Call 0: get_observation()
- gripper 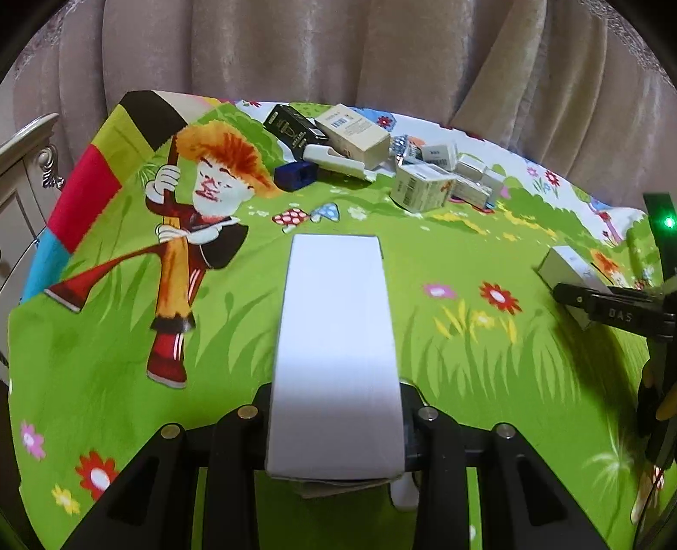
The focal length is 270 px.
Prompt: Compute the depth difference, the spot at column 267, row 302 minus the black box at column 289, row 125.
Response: -140 mm

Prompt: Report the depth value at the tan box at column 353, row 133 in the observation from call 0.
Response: 304 mm

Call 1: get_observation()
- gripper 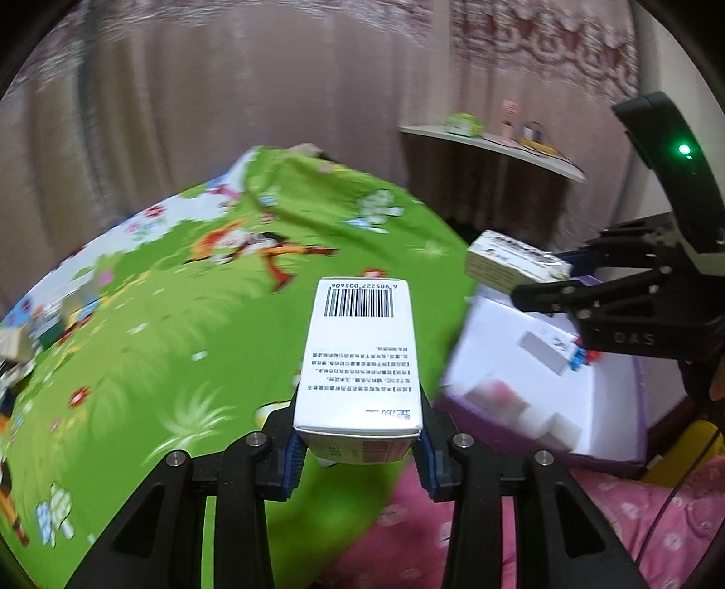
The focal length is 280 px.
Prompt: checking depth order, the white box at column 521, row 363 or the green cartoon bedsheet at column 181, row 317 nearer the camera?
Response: The green cartoon bedsheet

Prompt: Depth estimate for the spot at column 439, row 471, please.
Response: 65 mm

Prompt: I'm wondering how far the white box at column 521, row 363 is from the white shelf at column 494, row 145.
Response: 772 mm

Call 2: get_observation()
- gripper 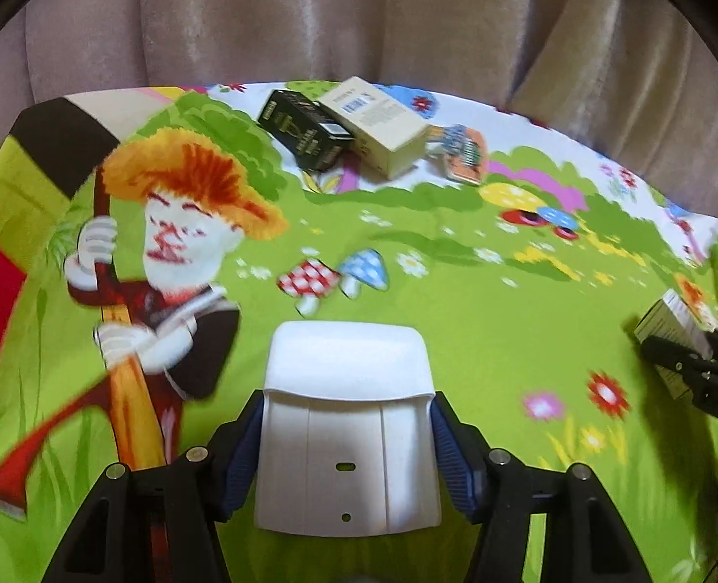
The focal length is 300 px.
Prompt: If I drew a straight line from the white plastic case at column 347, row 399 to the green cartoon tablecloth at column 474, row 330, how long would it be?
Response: 88 mm

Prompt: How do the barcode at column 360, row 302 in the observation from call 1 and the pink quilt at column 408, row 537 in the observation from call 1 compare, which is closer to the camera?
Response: The barcode

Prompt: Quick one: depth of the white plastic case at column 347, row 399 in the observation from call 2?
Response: 96 mm

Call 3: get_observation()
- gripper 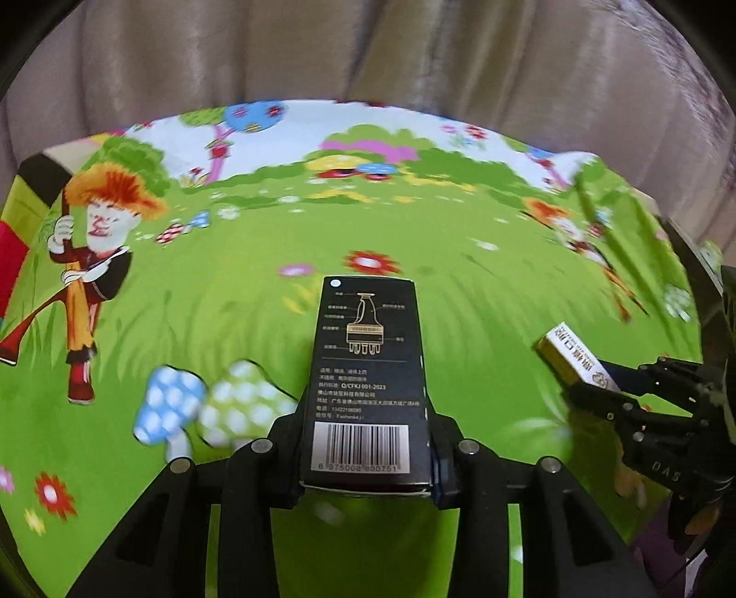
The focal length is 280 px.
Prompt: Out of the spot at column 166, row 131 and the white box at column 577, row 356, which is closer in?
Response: The white box at column 577, row 356

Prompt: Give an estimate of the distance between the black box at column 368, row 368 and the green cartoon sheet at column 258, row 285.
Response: 129 mm

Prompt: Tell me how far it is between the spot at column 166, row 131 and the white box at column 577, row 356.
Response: 562 mm

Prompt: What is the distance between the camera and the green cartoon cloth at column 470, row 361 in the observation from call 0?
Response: 142 mm

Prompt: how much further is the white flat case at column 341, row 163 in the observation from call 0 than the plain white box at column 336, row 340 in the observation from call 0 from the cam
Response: 199 mm

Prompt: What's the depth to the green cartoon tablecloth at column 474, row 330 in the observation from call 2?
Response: 152 mm

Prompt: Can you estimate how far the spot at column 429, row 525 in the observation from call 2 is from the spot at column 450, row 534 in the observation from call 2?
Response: 18 mm

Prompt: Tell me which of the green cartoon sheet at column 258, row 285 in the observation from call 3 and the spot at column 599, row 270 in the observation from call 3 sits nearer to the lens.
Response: The green cartoon sheet at column 258, row 285 in the observation from call 3

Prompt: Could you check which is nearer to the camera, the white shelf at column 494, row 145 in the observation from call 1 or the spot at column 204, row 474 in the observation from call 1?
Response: The spot at column 204, row 474 in the observation from call 1

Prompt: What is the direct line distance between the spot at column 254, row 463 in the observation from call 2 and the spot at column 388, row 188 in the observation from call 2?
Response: 236 mm

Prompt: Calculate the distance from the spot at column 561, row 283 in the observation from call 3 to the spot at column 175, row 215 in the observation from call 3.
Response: 409 mm

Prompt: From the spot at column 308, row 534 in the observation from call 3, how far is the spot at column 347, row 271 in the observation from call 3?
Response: 171 mm

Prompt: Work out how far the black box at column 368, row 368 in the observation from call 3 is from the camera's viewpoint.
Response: 91 mm

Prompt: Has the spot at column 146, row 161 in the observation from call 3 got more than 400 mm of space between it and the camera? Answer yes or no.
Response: No

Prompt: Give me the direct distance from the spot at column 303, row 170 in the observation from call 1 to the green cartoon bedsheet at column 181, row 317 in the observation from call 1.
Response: 312 mm

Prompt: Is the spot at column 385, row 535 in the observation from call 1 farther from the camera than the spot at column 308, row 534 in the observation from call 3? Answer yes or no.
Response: Yes

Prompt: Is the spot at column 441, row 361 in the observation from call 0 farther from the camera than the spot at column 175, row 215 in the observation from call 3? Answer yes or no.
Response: No

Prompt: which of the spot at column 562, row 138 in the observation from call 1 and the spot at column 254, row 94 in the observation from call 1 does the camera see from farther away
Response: The spot at column 562, row 138 in the observation from call 1

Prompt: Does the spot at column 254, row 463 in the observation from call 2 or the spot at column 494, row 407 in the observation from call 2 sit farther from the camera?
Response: The spot at column 494, row 407 in the observation from call 2

